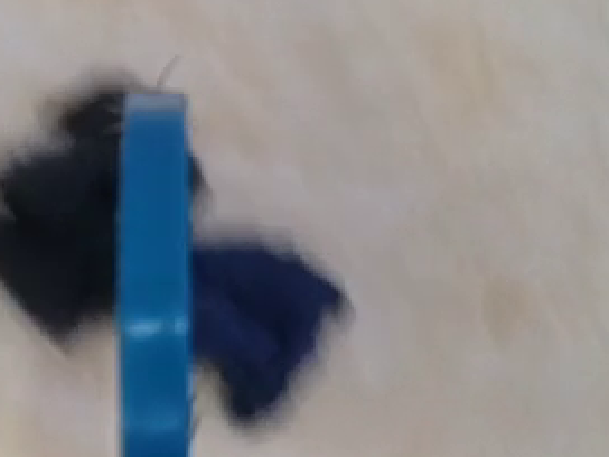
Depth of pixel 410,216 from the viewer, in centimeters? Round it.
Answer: About 34 centimeters from the camera.
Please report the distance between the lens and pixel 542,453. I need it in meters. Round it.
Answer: Roughly 0.35 meters from the viewpoint.
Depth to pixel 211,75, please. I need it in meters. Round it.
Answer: Its depth is about 0.32 meters.
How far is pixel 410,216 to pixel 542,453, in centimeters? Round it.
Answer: About 9 centimeters, straight-line.
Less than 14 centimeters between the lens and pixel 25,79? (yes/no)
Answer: no
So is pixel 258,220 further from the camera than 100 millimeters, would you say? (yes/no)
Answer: yes
